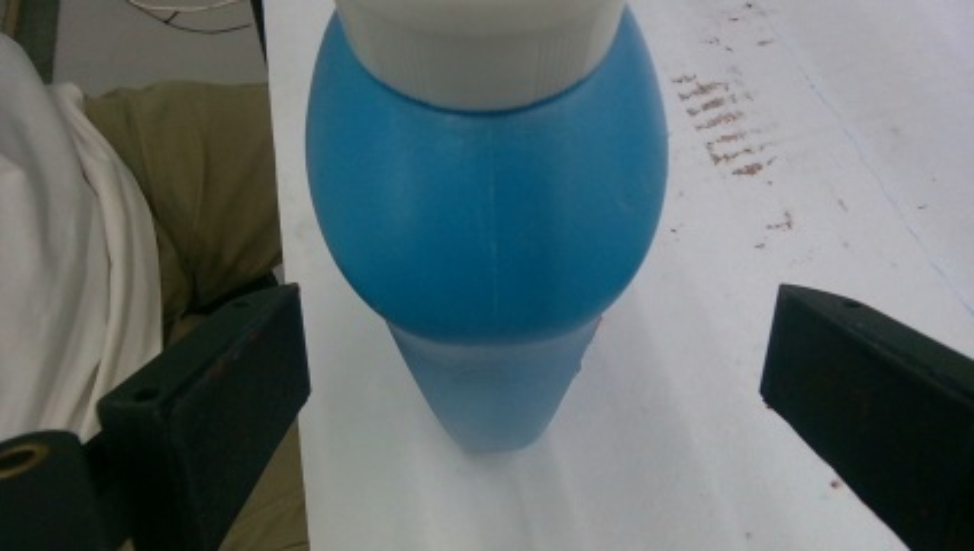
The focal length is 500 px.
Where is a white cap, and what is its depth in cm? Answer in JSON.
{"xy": [467, 53], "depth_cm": 4.6}
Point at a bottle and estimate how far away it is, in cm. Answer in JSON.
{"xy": [488, 122], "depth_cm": 5.4}
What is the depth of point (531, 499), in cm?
19.8
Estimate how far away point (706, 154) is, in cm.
26.4
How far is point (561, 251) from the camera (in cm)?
6.0
